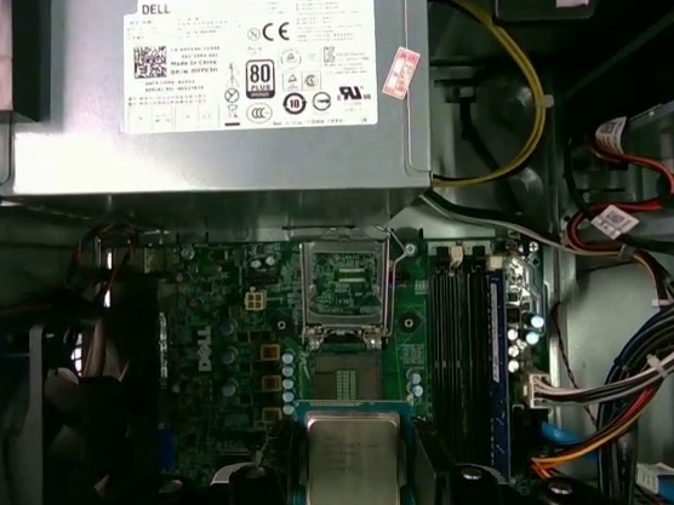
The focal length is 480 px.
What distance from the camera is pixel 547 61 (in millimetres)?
286

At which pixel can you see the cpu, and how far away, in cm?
(353, 462), 15.0 cm

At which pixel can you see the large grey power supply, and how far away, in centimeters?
[217,136], 14.4 centimeters

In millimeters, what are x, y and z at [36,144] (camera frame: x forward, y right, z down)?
(144, -93, -33)

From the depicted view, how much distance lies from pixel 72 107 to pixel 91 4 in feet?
0.108

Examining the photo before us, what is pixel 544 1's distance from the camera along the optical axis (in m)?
0.152

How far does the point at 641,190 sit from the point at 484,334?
5.18 inches

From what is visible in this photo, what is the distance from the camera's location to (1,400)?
14.2cm

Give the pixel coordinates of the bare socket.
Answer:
(346, 378)

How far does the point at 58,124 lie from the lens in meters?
0.144

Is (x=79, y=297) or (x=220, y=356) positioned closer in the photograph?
(x=79, y=297)

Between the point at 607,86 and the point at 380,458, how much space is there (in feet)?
0.715

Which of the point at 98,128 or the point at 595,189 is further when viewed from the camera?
the point at 595,189

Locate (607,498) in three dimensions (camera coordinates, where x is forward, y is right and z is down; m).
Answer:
(0.100, 0.056, 0.051)

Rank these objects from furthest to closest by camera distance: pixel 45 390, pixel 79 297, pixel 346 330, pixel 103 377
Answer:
pixel 346 330 > pixel 79 297 > pixel 103 377 > pixel 45 390

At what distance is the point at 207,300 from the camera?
11.20 inches

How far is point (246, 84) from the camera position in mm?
145

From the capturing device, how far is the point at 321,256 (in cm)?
28.5

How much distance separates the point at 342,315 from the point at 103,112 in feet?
0.576

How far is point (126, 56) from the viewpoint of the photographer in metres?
0.145
